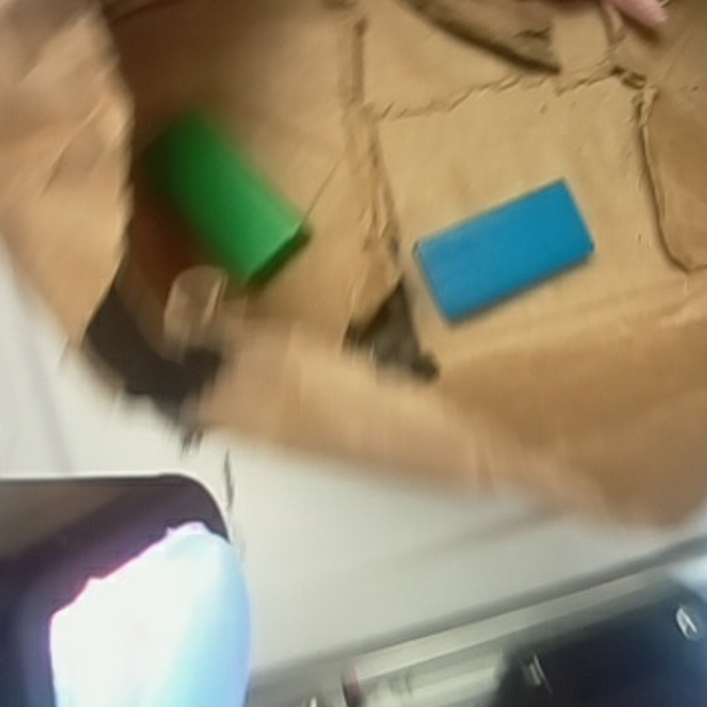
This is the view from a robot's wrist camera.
What's the blue block's width?
1) 3.2 centimeters
2) 1.6 centimeters
Answer:
1
From where this photo was taken, how far away is the blue block?
1) 24.3 centimeters
2) 14.6 centimeters
3) 40.4 centimeters
Answer:
1
What is the longest measurement of the blue block?
1) 6.2 centimeters
2) 12.2 centimeters
3) 47.7 centimeters
4) 24.2 centimeters
Answer:
1
